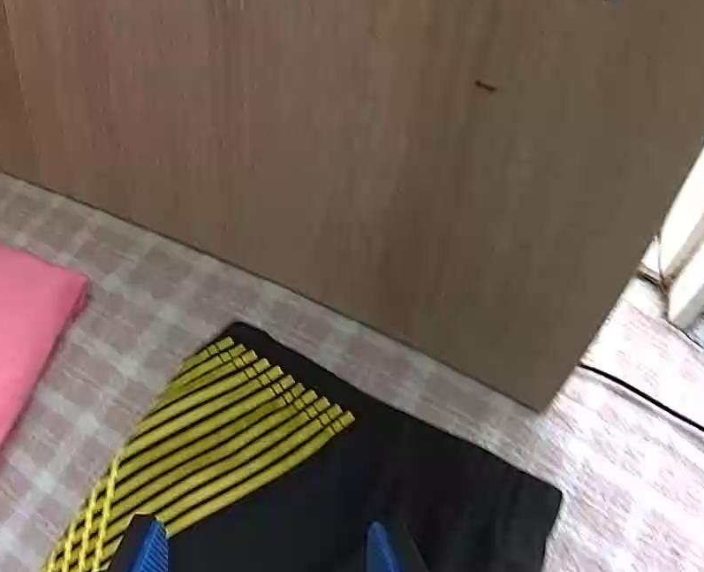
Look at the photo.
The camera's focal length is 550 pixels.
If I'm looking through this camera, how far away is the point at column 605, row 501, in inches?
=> It's roughly 10.3 in from the lens.
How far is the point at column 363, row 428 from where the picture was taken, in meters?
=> I'd estimate 0.252 m.
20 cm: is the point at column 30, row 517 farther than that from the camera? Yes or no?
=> Yes.
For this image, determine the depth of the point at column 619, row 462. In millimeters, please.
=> 276 mm, roughly.
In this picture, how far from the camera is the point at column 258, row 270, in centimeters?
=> About 33.0 cm.
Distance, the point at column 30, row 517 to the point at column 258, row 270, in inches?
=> The distance is about 7.8 in.
